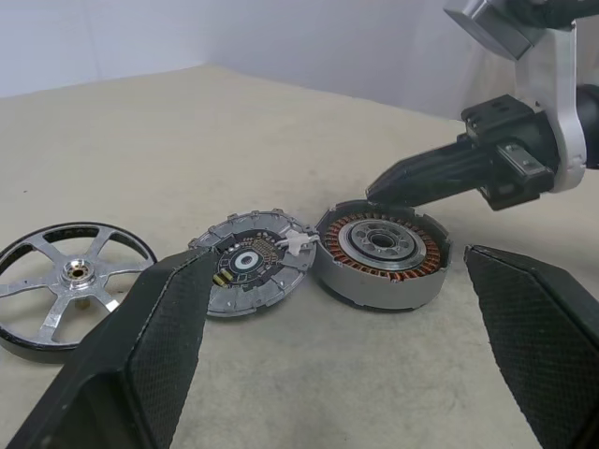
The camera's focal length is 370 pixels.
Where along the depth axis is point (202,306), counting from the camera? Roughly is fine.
9 centimetres
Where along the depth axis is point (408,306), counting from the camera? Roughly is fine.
22 centimetres
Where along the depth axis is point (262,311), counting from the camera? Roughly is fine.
21 centimetres
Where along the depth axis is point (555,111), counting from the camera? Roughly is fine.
19 centimetres
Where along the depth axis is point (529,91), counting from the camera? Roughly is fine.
20 centimetres
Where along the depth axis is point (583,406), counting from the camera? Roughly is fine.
6 centimetres
